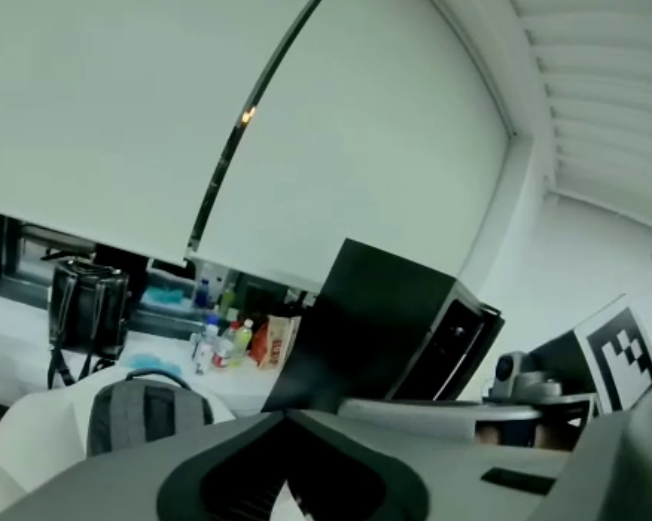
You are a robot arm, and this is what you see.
### Is the spot at (x=404, y=369) farther from the camera than the spot at (x=295, y=310)? Return JSON.
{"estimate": false}

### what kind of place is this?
it looks like an indoor room with white walls, by a window.

### What's the camera's distance to the spot at (x=427, y=112) in cm? Return JSON.
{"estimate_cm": 101.6}

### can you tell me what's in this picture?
it's a tilted view of a room with white blinds or panels over a window, bags and bottles near the sill, a big black box-shaped object, and a black and white marker on the right.

### Of the spot at (x=469, y=273) and the spot at (x=176, y=349), which sits deeper in the scene? Return JSON.
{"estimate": "spot at (x=469, y=273)"}

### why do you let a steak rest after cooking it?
so it keeps its juices

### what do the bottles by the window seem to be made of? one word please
plastic

### How far away from the viewer does the backpack @ (x=145, y=410) sit in cm? Return JSON.
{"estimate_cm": 28.5}

